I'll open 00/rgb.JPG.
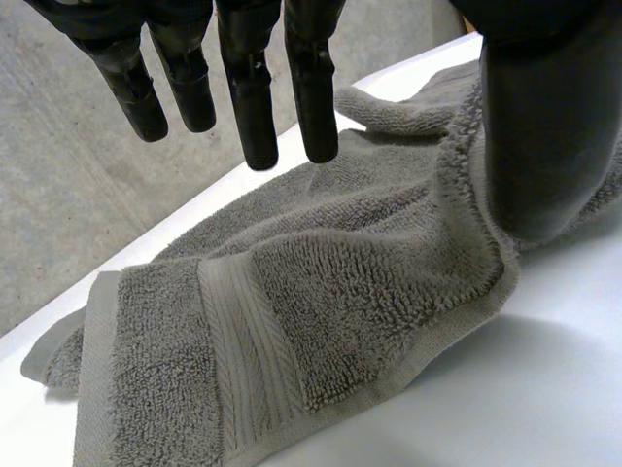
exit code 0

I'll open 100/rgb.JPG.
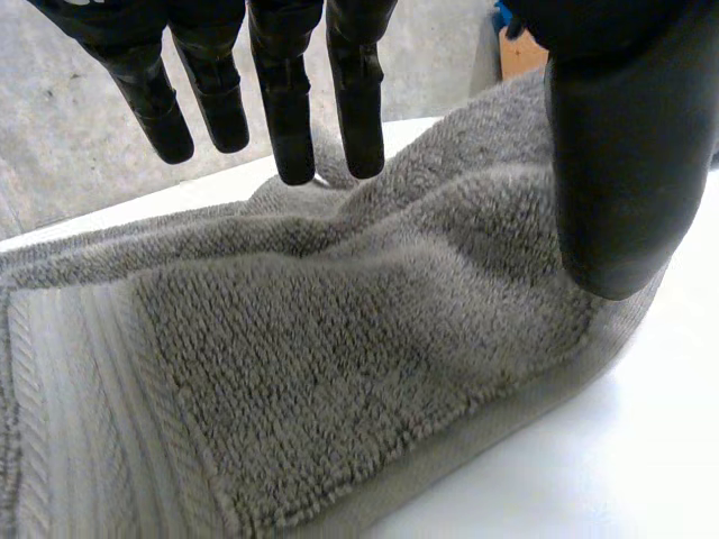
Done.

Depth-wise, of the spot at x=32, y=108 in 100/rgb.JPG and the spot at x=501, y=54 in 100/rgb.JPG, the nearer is the spot at x=32, y=108 in 100/rgb.JPG.
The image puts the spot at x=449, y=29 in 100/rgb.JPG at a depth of one thousand forty-seven millimetres.
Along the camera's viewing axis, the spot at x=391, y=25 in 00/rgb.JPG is one thousand forty-five millimetres out.
